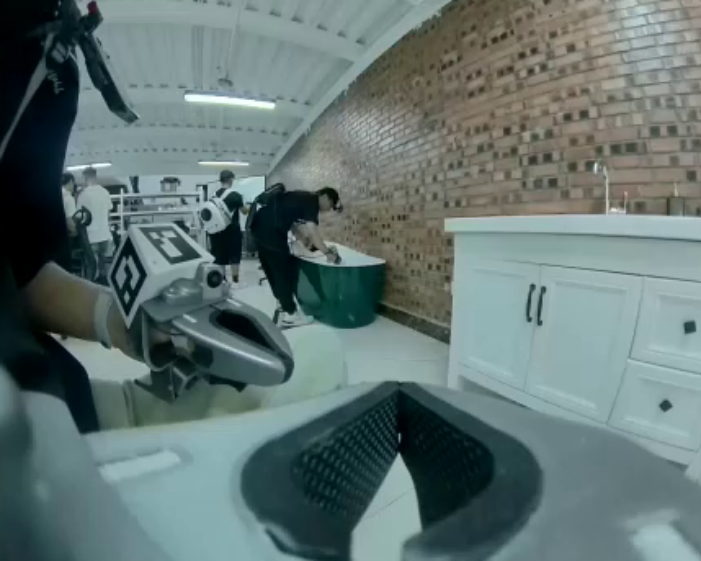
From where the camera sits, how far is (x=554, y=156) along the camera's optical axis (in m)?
0.81

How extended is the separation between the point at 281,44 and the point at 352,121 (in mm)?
1310

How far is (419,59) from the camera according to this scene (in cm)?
143.0

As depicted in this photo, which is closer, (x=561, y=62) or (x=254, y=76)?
(x=561, y=62)

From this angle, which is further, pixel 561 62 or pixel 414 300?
pixel 414 300

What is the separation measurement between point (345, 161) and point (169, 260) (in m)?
2.70

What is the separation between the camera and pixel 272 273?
2068 mm

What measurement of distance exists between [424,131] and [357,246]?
4.307ft

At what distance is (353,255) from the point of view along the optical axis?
2336mm

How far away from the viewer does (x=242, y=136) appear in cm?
450.1

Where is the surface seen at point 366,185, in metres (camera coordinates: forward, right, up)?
(2.242, 0.137, 0.898)

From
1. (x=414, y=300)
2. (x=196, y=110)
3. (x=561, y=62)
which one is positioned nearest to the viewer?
(x=561, y=62)

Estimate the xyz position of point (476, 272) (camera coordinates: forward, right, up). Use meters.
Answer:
(0.819, 0.452, 0.024)

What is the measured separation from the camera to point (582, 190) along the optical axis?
2.404 ft

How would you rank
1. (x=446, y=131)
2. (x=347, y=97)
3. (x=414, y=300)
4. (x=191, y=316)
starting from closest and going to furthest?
(x=191, y=316)
(x=446, y=131)
(x=414, y=300)
(x=347, y=97)

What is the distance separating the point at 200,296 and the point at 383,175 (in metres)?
2.04

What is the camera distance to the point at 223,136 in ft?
14.51

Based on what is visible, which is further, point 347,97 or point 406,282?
point 347,97

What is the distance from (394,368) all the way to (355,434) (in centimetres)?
144.7

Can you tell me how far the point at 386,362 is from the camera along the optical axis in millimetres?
1512

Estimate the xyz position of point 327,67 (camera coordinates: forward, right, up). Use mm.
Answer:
(2616, -416, 2752)

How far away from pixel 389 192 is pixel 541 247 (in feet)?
5.01

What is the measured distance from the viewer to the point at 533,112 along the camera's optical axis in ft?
2.76
